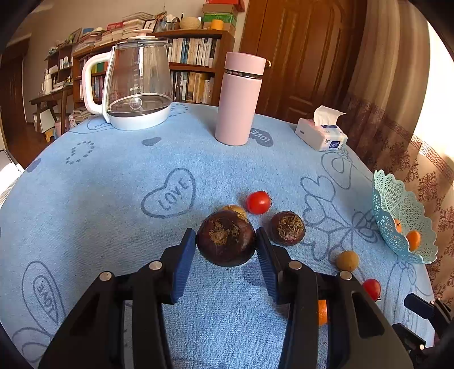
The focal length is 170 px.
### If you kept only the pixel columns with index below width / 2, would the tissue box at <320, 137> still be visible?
No.

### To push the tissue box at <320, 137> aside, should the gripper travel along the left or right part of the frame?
Right.

